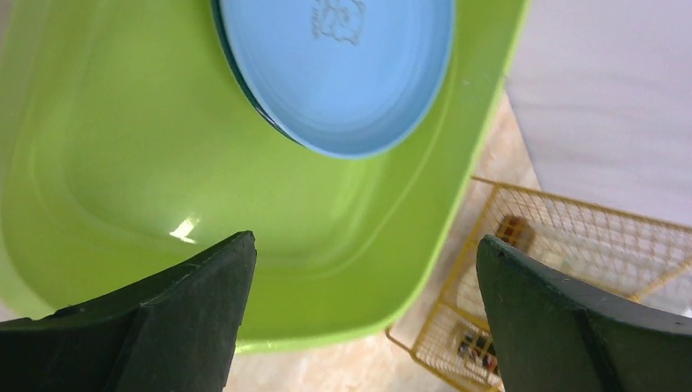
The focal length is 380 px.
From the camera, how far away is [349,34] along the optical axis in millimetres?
278

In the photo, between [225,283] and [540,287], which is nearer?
[540,287]

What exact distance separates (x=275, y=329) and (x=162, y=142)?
129 mm

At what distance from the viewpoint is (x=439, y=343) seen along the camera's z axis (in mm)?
461

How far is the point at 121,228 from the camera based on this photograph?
222 millimetres

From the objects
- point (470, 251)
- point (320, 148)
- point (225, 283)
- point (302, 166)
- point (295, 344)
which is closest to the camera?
point (225, 283)

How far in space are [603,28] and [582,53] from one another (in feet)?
0.113

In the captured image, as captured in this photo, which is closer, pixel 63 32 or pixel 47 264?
pixel 47 264

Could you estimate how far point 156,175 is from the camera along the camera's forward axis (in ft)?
0.751

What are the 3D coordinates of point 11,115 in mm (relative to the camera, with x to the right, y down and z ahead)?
(-105, -25, 123)

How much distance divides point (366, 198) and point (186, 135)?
0.548 ft

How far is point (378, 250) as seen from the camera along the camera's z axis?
33.3cm

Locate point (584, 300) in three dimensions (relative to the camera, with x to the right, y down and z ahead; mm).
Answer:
(52, 23, 81)

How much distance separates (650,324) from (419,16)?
30.5 cm

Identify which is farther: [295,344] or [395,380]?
[395,380]

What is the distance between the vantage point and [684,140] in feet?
1.284

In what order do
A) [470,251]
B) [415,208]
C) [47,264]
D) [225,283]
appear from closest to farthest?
1. [225,283]
2. [47,264]
3. [415,208]
4. [470,251]

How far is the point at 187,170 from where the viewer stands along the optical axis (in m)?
0.240

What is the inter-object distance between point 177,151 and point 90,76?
0.058 m

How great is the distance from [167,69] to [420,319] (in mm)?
389

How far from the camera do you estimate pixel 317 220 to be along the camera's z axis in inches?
12.58

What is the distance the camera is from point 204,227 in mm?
257

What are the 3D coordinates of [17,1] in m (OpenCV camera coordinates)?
(-0.104, -0.061, 0.124)
